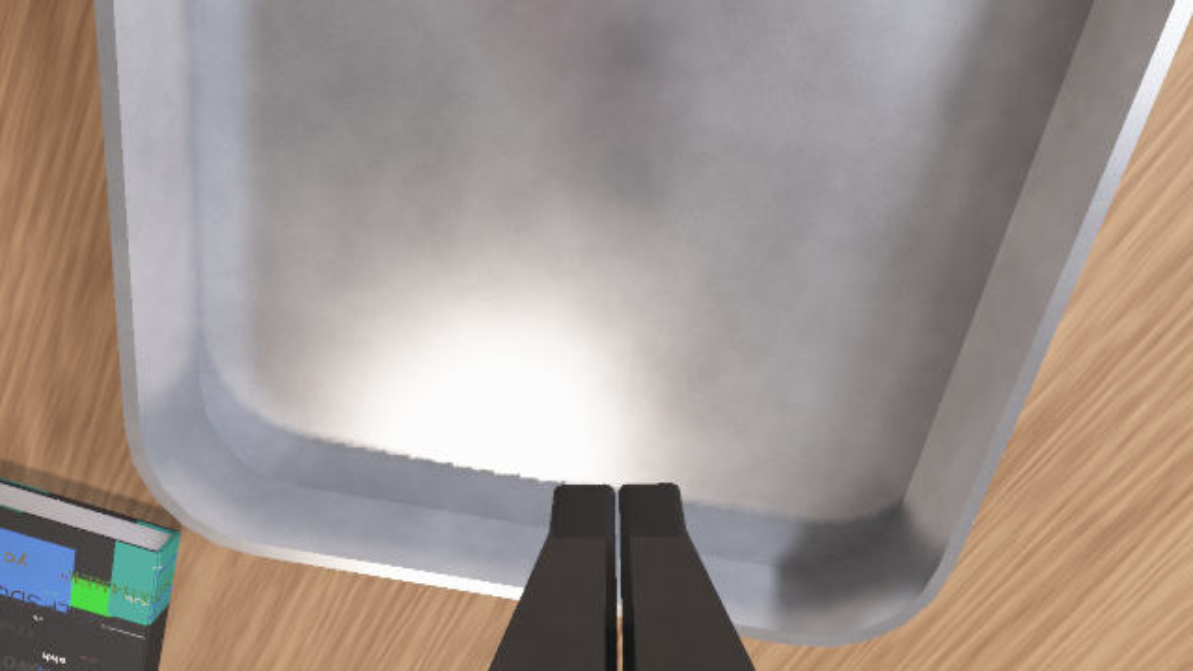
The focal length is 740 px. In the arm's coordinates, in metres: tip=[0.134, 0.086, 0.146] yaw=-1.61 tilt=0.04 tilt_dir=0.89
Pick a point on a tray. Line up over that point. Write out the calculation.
Tray: at (606, 273)
Spot straight below the gripper: (624, 263)
Offset right in the image ~ -0.007 m
Offset up in the image ~ -0.004 m
Image right, in the arm's axes = (cos(yaw), sin(yaw)) = (cos(-1.61), sin(-1.61)) = (-0.039, -0.999)
Image up, in the arm's axes = (-sin(yaw), cos(yaw)) = (0.999, -0.039)
Move = offset right * image right + offset up * image up = -0.007 * (-0.039, -0.999) + (-0.004) * (0.999, -0.039) = (-0.004, 0.007) m
New position = tip + move = (0.134, 0.086) + (-0.004, 0.007) = (0.130, 0.093) m
Distance to move = sqrt((-0.004)**2 + 0.007**2) = 0.008 m
Lined up before the move (within 0.02 m)? 0.008 < 0.02, so yes
